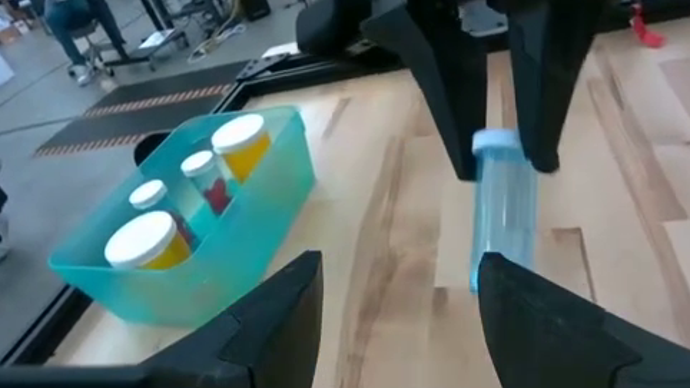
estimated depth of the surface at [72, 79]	447.2 cm
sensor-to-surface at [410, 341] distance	25.3 cm
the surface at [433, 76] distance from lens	18.6 cm
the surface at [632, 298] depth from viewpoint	23.1 cm
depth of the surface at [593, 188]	29.8 cm
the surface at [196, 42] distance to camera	418.5 cm
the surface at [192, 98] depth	315.4 cm
